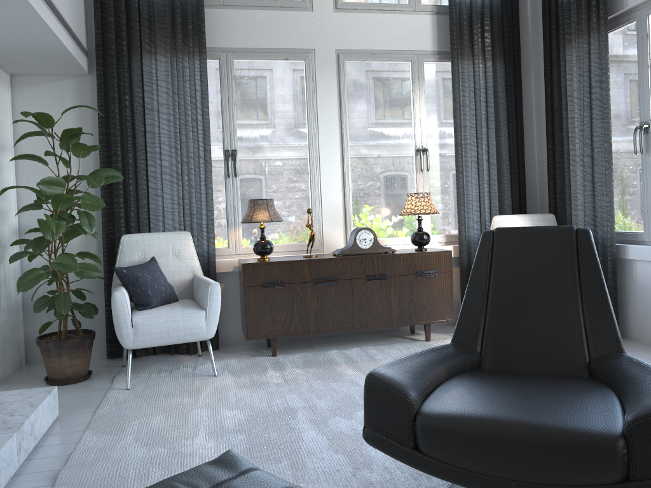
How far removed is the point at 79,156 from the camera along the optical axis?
3.06 m

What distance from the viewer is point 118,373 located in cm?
335

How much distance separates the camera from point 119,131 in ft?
12.1

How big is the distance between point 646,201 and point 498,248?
197 cm

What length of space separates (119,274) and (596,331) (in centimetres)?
248

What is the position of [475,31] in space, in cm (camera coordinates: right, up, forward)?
(111, 141, 417)

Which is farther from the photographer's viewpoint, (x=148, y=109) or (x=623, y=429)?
(x=148, y=109)

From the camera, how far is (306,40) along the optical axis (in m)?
4.06

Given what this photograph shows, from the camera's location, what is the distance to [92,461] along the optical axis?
6.96 feet

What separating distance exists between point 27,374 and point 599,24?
421 centimetres

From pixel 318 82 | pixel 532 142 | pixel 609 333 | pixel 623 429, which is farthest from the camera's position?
pixel 532 142

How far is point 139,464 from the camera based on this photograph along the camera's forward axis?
207 centimetres

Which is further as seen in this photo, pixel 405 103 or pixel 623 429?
pixel 405 103

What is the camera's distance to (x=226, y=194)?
13.0 ft

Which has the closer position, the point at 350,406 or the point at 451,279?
the point at 350,406

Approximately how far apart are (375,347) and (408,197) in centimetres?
103

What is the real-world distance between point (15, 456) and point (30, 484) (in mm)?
134

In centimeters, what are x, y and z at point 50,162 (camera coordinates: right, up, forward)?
(-181, 39, 371)

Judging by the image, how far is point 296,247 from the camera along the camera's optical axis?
4049mm

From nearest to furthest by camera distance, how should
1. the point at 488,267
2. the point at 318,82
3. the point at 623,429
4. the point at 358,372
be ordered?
the point at 623,429 < the point at 488,267 < the point at 358,372 < the point at 318,82

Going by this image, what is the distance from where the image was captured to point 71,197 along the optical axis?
2.80 m

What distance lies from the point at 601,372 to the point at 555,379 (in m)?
0.13

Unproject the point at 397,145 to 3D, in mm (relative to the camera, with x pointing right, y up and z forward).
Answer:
(542, 568, 4233)
